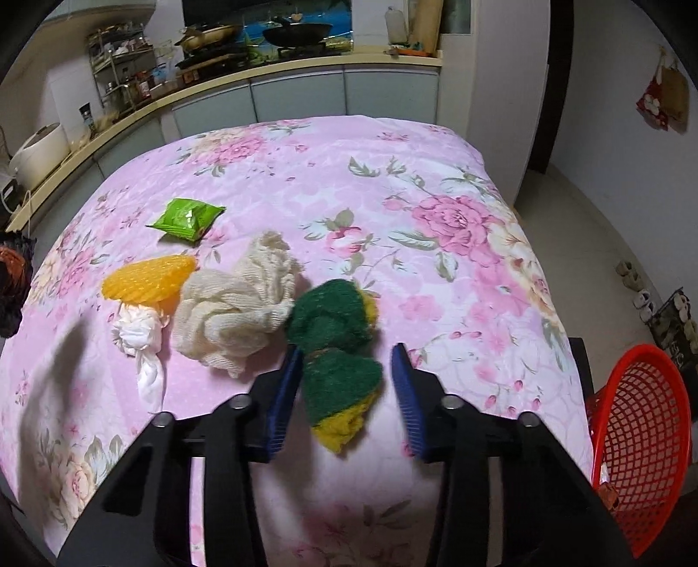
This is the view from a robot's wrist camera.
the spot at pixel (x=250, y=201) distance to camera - 22.9 cm
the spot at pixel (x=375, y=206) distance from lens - 20.8 cm
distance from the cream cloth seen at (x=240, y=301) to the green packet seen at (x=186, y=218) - 13.2 cm
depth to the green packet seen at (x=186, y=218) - 19.0 cm
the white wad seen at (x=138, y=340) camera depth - 12.0 cm
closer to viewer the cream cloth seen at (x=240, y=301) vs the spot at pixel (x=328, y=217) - the cream cloth seen at (x=240, y=301)
